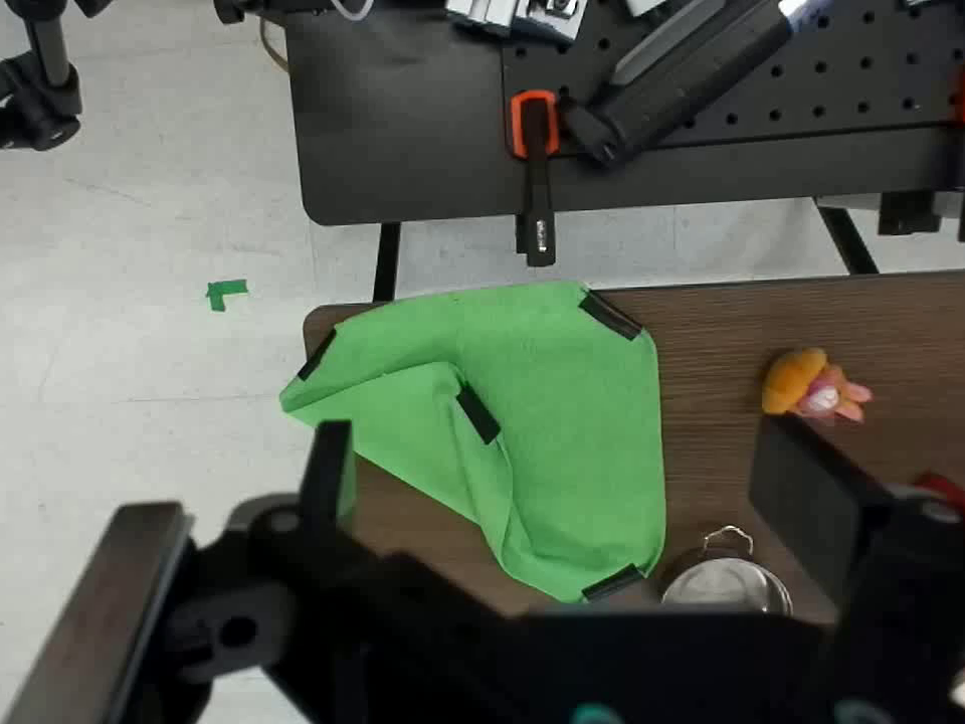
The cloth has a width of 27.5 cm.
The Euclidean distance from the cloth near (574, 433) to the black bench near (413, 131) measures 25.4 cm.
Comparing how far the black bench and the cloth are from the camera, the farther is the cloth.
